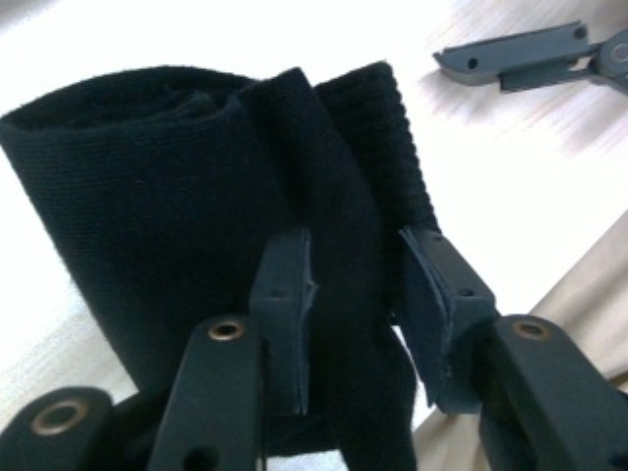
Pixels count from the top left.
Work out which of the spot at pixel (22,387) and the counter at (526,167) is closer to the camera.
The spot at pixel (22,387)
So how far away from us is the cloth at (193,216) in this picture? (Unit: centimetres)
Roughly 7.6 centimetres
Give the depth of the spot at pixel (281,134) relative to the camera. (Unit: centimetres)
Roughly 8.0 centimetres
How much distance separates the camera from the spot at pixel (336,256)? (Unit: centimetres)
Roughly 8.7 centimetres
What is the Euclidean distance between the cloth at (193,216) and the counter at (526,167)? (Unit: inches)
Roughly 5.3 inches
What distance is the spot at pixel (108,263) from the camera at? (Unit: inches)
Roughly 3.0 inches
